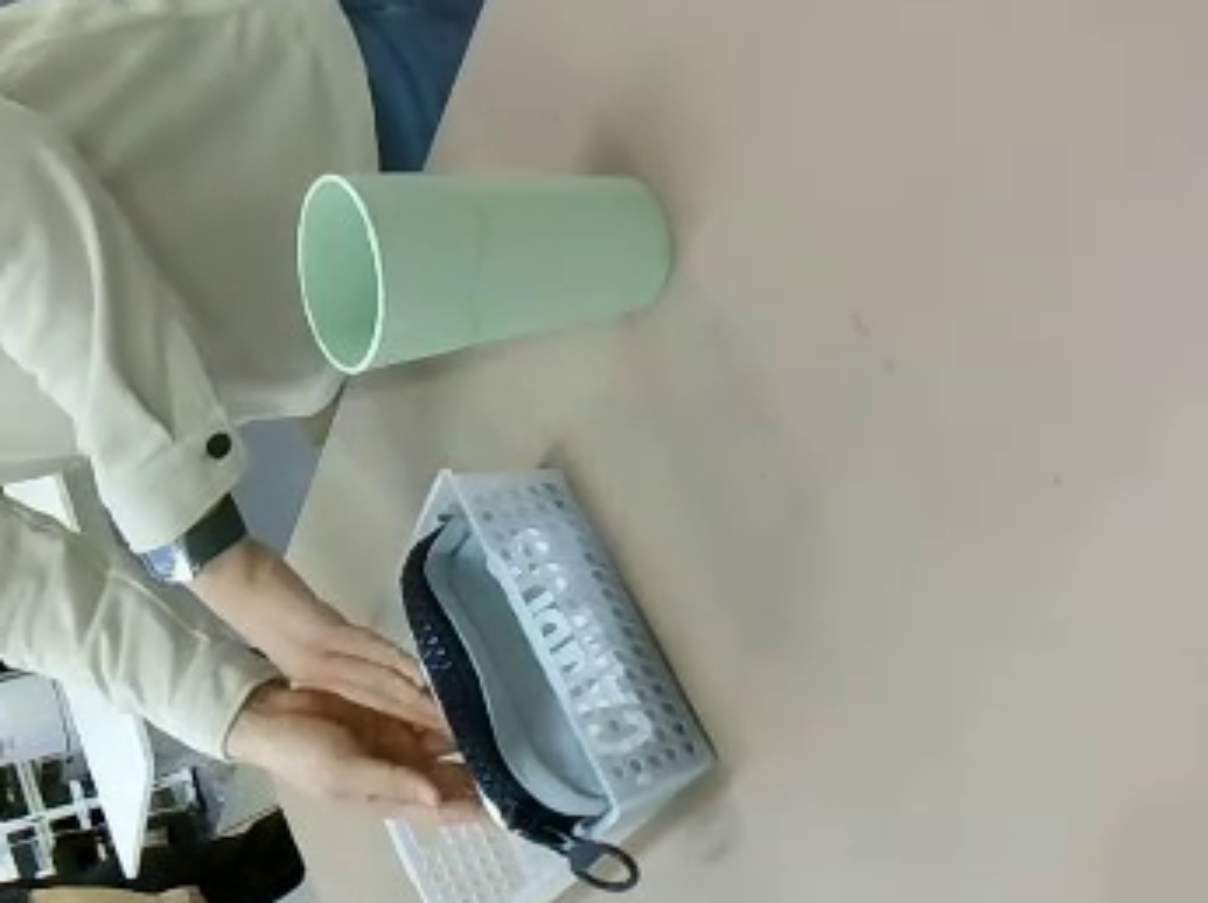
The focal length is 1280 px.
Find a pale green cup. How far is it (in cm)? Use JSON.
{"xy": [418, 267], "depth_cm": 47.0}
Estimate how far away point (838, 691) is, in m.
0.53
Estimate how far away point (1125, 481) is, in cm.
38.6
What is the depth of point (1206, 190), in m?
0.33
